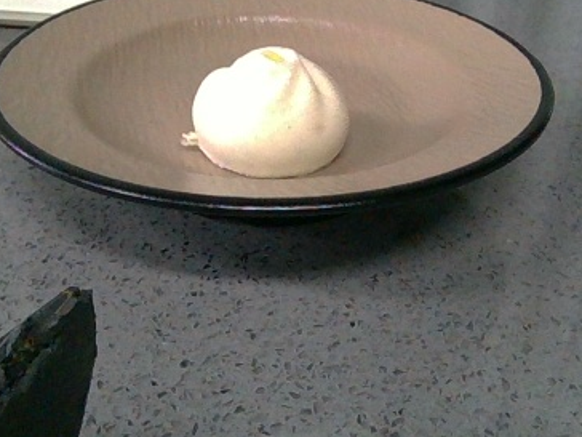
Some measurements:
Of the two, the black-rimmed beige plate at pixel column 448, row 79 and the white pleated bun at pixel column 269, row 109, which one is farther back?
the black-rimmed beige plate
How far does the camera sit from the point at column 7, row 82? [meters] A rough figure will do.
around 0.23m
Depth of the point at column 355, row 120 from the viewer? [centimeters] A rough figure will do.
around 28cm
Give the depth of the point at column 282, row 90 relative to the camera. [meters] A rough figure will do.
around 0.21m
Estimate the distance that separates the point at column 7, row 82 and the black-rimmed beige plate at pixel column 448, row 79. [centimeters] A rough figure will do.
around 18cm
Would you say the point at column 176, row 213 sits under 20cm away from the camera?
no
